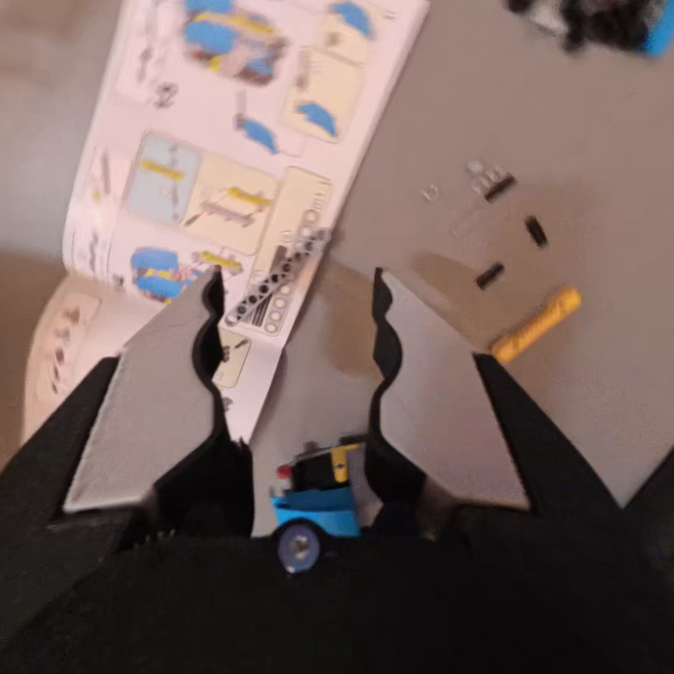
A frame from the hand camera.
1. At what distance from the camera does the open instruction booklet at (x=244, y=78) appear?
166 mm.
2. At what distance from the camera does the grey holed beam at (x=278, y=278) appear?
192 mm.
3. At what distance from the camera does point (x=305, y=38) appear?
164 mm.
4. At what distance from the camera does point (x=233, y=271) appear?
190 mm.
5. At what distance from the camera does point (x=562, y=427) appear?
255 mm.
6. At what distance from the camera does point (x=162, y=403) appear?
76 mm.
